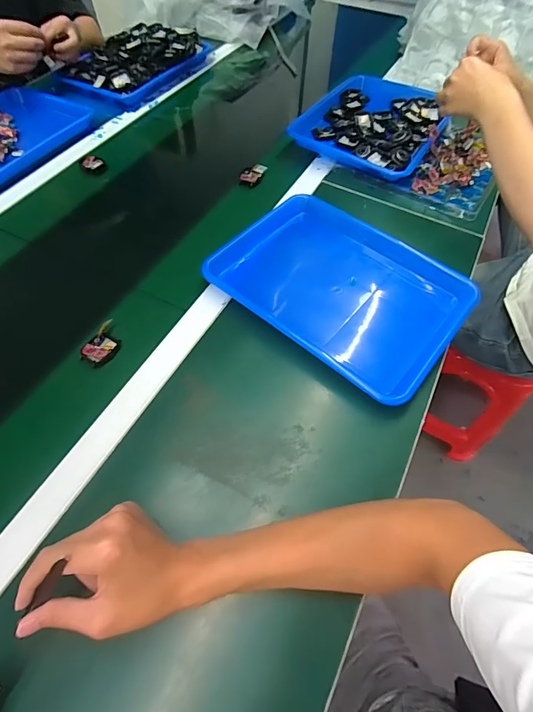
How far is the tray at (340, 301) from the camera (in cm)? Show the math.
Edge pixels: (254, 223), (442, 355)
Real size ≈ 33.3 cm
Size in pixels = √((442 - 254)² + (355 - 223)²) = 230 px
Focal length ≈ 370 px
Depth = focal length · real size / size in pixels = 370 · 33.3 / 230 = 53.6 cm
